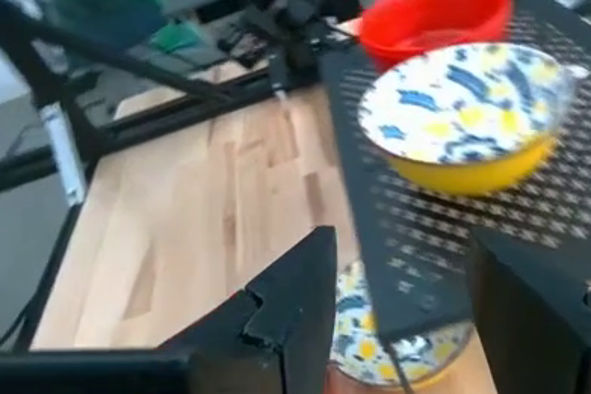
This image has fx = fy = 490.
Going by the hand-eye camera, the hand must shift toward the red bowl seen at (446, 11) up.
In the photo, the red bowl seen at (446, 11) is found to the right of the gripper.
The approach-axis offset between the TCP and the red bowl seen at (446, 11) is 34.6 cm.
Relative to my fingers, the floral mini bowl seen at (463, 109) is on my right.
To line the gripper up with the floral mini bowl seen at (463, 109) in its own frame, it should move 6.0 cm to the right and 2.5 cm down.
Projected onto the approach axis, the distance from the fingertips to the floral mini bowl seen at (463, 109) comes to 21.6 cm.
